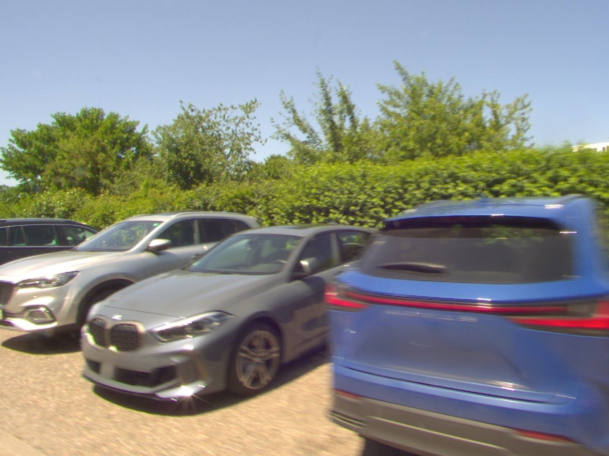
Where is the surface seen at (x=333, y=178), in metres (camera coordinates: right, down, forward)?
(0.65, -1.03, 9.70)

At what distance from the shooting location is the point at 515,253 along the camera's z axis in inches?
83.7

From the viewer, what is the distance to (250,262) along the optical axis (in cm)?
627

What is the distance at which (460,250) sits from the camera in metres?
2.28

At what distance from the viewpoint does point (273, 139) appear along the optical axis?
11.4 m

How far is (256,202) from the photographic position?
1153 cm

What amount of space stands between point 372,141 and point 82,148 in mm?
17737

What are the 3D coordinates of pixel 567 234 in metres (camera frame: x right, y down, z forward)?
(1.36, 0.03, 2.19)

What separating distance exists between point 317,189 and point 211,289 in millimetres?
6080

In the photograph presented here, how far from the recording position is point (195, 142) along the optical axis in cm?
2422

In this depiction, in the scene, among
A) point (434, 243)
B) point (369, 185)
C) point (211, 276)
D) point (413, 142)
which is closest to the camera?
point (434, 243)

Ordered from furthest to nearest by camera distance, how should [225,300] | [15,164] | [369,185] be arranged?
[15,164]
[369,185]
[225,300]

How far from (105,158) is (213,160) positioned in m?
5.35

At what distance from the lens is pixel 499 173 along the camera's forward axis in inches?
293

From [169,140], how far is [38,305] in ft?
57.1

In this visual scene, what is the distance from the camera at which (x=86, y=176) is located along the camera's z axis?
24096mm

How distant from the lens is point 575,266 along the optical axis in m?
1.99

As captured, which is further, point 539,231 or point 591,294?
point 539,231

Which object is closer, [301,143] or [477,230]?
[477,230]

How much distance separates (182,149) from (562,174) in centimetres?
1900

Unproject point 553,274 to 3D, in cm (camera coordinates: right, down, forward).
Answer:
(118, 21, 199)

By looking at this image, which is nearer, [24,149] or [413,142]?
[413,142]

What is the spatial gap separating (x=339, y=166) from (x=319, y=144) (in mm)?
2791
